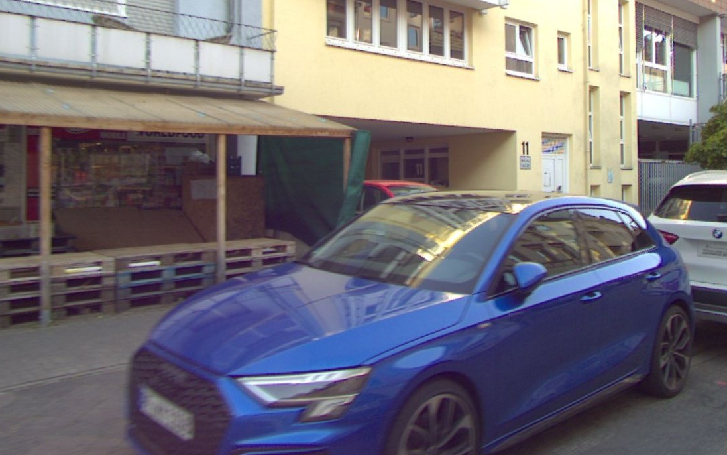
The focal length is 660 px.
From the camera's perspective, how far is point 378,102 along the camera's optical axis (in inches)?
529

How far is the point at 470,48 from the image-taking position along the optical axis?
50.5 feet

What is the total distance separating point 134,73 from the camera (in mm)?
9066

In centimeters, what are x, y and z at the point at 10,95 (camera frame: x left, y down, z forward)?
(400, -143, 731)

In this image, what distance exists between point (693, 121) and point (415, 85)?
16.4 m

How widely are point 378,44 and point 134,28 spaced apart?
519cm

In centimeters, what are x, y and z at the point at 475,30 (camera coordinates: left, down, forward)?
(-267, -452, 1538)

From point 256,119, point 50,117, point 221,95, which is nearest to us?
point 50,117

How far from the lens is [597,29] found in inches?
755

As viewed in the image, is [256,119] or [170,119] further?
[256,119]

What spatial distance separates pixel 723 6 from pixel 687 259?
24.3 m

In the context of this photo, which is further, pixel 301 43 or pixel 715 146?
pixel 715 146

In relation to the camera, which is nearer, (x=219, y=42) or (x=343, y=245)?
(x=343, y=245)

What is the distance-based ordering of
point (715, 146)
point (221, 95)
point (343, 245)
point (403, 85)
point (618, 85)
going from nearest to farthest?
point (343, 245)
point (221, 95)
point (403, 85)
point (715, 146)
point (618, 85)

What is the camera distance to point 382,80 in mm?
13451

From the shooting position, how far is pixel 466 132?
1789cm

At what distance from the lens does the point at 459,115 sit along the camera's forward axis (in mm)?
15103

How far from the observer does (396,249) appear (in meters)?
4.92

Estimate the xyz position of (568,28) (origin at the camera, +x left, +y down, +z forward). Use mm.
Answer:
(-5749, -5343, 18047)

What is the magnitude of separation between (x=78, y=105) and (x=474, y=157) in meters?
12.2

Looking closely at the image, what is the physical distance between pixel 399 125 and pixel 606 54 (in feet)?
25.7

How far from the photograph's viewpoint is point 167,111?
8.03m

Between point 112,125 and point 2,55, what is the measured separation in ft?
10.4
